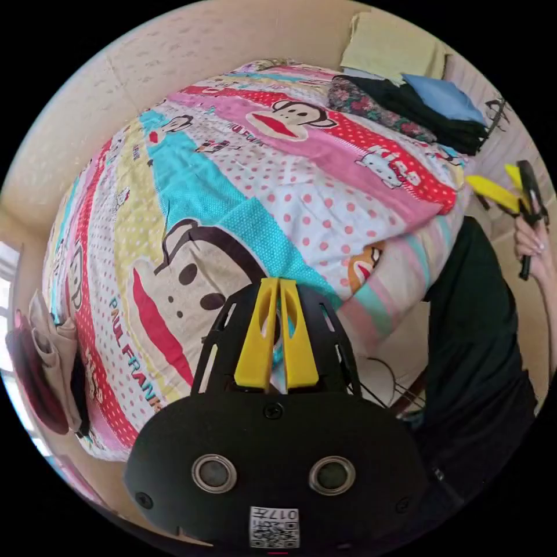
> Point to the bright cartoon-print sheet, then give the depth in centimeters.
[244, 191], 21.6 cm
